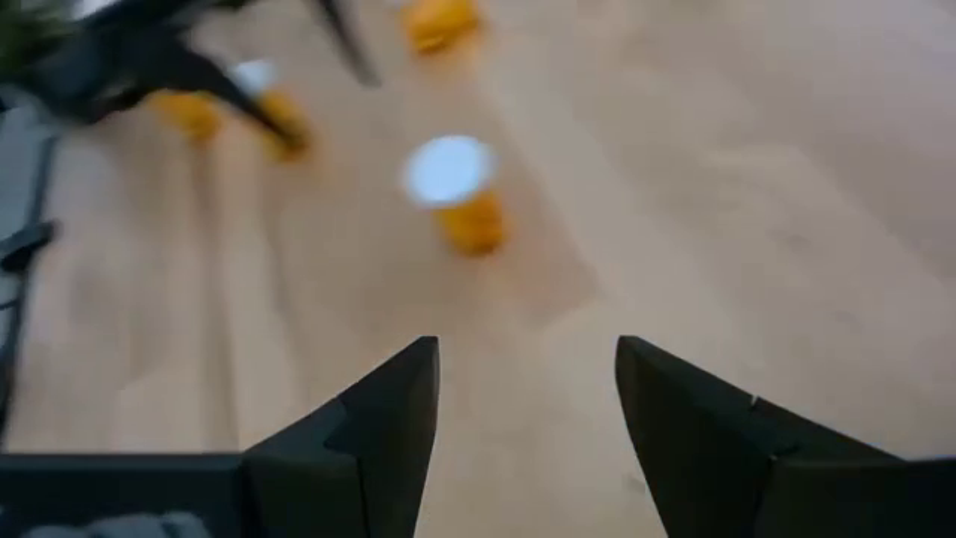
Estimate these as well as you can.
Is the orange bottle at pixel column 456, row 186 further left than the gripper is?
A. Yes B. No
A. Yes
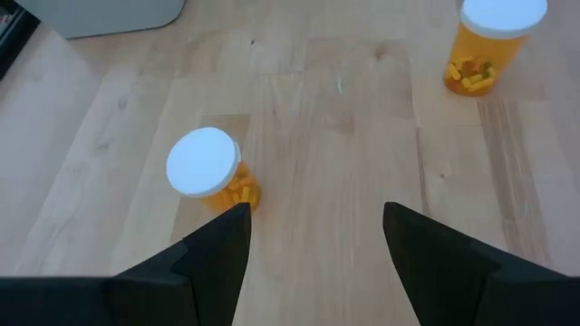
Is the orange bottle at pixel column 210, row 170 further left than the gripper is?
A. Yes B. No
A. Yes
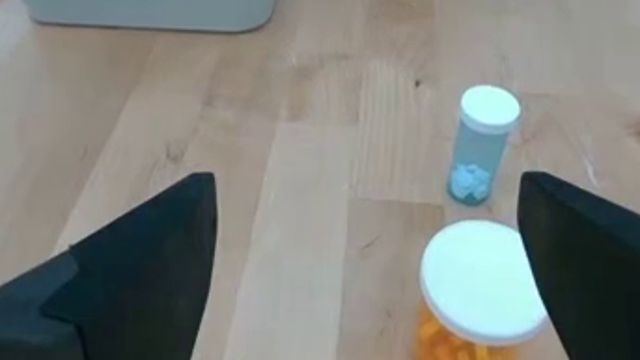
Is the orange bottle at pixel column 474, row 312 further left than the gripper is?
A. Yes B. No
B. No
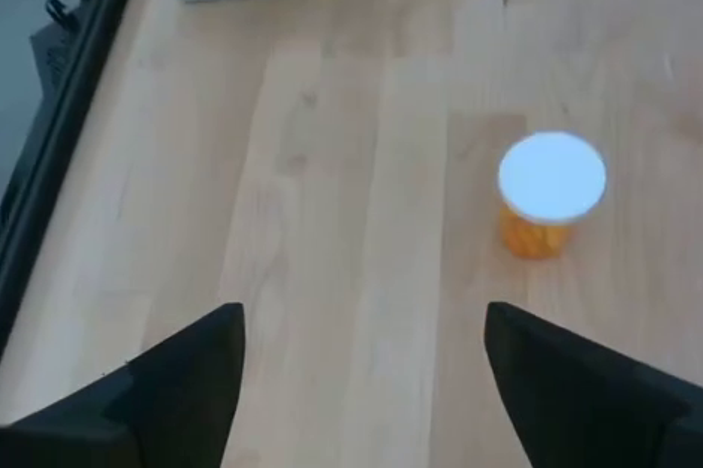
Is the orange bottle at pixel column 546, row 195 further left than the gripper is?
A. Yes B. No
B. No
